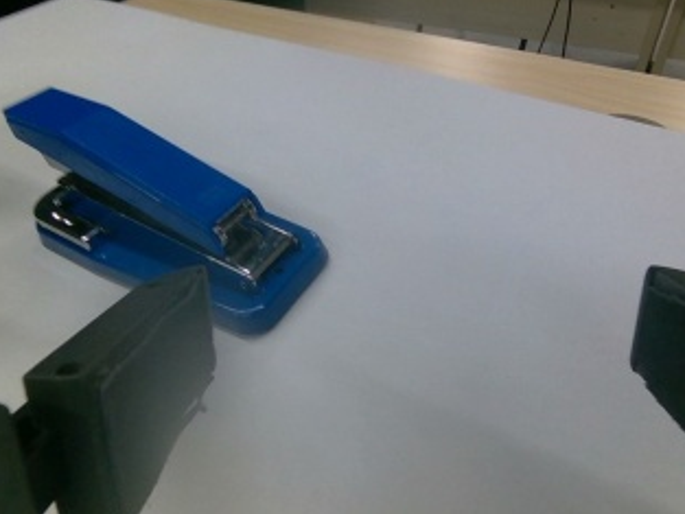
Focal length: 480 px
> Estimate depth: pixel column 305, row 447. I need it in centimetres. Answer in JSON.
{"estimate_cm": 14}
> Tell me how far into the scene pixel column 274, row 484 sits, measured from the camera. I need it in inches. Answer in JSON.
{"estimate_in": 5}
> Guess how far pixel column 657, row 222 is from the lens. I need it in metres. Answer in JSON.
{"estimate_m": 0.18}
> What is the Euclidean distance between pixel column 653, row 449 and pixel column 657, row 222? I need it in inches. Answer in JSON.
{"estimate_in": 4}
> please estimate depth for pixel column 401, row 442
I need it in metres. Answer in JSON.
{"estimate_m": 0.14}
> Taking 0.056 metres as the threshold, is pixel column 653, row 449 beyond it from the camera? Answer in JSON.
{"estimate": true}
